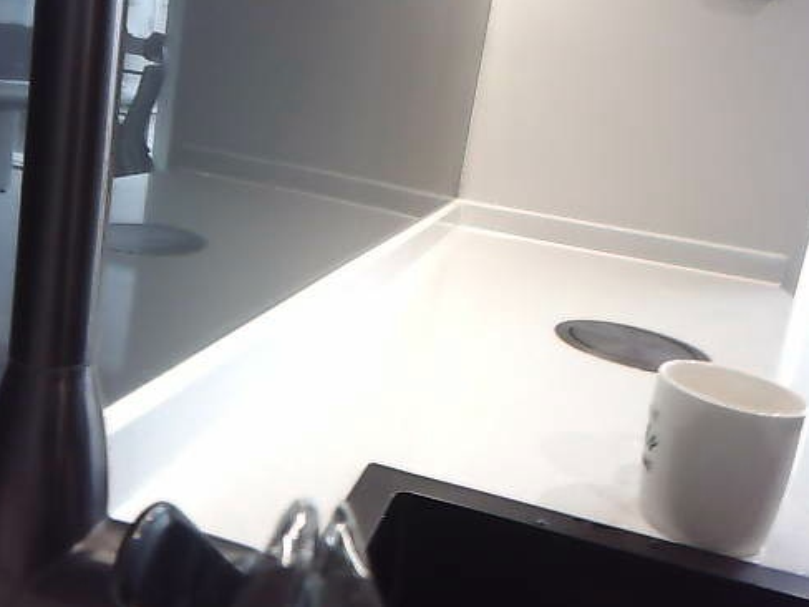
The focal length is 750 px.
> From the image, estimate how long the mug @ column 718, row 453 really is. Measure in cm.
It comes to about 12.0 cm.
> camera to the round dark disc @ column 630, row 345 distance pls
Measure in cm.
Somewhere near 83.8 cm.
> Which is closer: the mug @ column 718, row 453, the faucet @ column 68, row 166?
The faucet is closer.
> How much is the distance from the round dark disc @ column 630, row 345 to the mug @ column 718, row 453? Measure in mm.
I get 408 mm.
